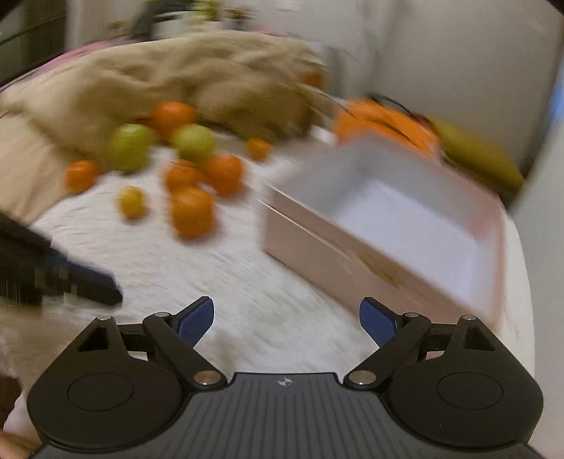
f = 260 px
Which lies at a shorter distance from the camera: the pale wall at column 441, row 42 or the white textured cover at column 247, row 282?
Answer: the white textured cover
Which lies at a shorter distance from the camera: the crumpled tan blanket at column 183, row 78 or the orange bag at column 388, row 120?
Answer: the orange bag
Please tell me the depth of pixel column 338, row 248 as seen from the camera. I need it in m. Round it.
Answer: 0.17 meters
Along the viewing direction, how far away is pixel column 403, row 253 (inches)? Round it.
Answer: 10 inches
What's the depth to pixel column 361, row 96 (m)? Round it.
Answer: 1.56 meters
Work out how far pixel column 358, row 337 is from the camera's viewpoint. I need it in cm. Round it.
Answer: 18 centimeters
